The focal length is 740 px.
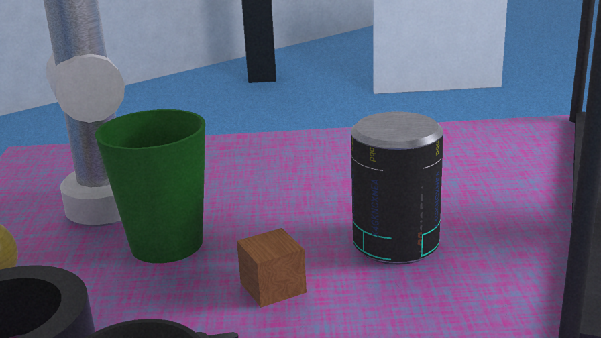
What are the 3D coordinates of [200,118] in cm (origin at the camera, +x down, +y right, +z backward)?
(-4.3, -8.5, -62.6)

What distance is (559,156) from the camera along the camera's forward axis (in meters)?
0.790

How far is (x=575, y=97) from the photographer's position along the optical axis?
86.5 centimetres

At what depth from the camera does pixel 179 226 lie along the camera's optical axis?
615 millimetres

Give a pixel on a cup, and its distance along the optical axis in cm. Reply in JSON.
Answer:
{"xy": [157, 180], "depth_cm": 58.6}

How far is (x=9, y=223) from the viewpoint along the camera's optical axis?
27.86 inches

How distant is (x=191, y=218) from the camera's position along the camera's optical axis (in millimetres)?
621

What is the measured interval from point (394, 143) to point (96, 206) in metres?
0.291

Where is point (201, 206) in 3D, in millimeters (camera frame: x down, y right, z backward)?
(32, -85, -633)

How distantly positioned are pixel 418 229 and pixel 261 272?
13.5 cm

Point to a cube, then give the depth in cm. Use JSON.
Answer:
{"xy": [271, 267], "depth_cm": 55.3}

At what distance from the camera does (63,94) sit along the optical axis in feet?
2.086

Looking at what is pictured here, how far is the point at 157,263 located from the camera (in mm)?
628

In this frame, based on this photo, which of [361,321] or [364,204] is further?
[364,204]

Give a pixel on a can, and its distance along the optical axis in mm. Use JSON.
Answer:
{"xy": [396, 186], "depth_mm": 575}

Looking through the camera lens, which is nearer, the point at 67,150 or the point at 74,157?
the point at 74,157

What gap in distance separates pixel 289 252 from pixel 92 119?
0.747 feet

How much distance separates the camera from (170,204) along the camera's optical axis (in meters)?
0.601

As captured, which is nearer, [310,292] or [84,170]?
[310,292]

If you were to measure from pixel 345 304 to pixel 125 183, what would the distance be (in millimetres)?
199
